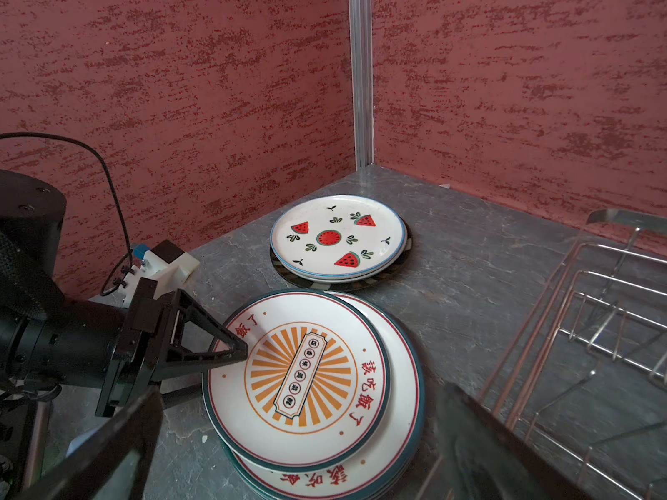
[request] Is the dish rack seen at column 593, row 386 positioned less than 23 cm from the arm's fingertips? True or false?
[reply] false
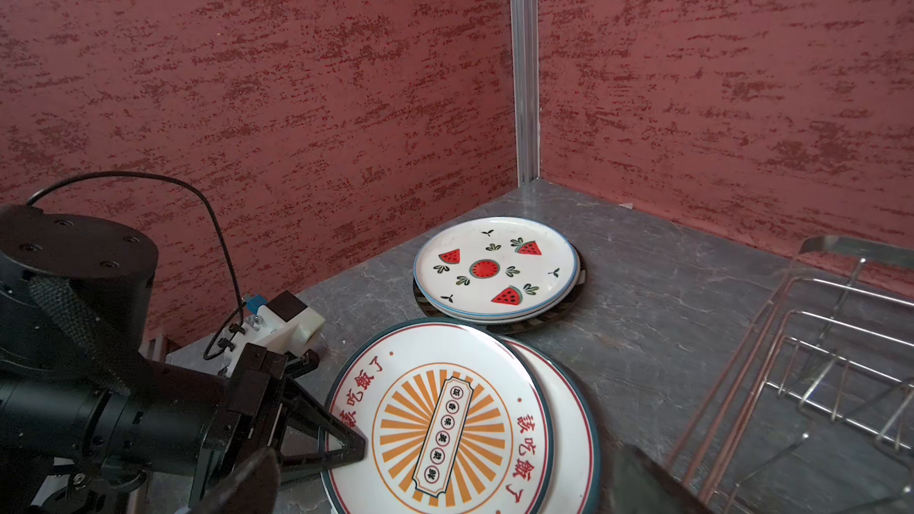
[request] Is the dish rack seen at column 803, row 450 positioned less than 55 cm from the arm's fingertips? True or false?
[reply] true
